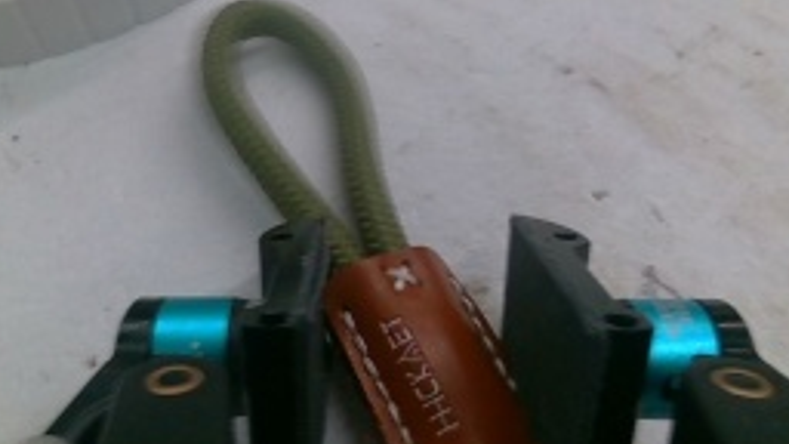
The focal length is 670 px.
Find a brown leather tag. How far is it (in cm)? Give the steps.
Position in the image: (423, 349)
Edge pixels: (373, 411), (500, 353)
Span in pixels = sqrt((500 - 373)^2 + (411 - 353)^2) = 140 px
Physical span: about 1.9 cm
Depth = focal length * physical span / span in pixels = 670 * 1.9 / 140 = 9.1 cm
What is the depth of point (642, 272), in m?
0.116
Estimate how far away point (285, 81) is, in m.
0.137
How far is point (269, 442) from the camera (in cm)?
7.7
